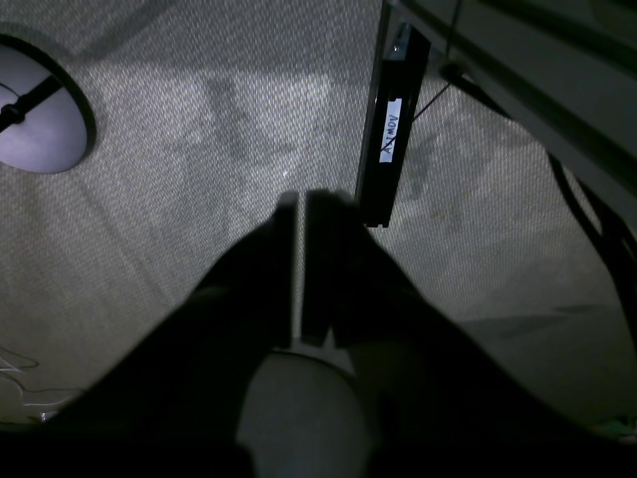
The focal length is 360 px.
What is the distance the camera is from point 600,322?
0.987 meters

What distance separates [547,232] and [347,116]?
51.6 cm

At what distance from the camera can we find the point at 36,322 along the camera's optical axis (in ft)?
3.442

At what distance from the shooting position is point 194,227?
0.817 m

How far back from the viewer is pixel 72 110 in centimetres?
61.8

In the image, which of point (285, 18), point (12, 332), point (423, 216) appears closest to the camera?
point (285, 18)

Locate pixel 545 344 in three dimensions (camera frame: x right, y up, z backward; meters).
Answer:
(0.666, -0.310, -1.050)

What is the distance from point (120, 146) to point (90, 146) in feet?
0.179

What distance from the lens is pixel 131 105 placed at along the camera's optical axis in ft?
2.084

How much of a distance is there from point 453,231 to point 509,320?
379 mm

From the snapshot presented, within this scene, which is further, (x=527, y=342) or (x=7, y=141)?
(x=527, y=342)

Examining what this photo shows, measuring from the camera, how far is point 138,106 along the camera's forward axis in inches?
25.08

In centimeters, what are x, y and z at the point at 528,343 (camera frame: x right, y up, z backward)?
(61.2, -30.5, -104.5)

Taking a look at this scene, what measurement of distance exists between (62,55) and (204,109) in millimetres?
232

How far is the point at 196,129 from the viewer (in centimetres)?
66.5

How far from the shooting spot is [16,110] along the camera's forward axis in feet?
1.944

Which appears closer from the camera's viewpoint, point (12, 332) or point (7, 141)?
point (7, 141)

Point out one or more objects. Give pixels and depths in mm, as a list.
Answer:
- labelled black bar [389,126]: 587 mm
